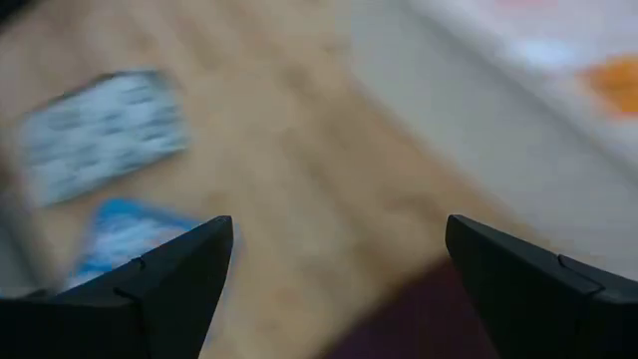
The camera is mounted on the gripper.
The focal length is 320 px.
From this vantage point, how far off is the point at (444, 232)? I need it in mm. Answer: In this image, the depth of the point at (444, 232) is roughly 345mm.
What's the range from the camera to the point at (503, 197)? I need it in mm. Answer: The distance between the lens and the point at (503, 197) is 342mm.
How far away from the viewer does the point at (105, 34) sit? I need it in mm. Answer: The point at (105, 34) has a depth from the camera of 444mm.
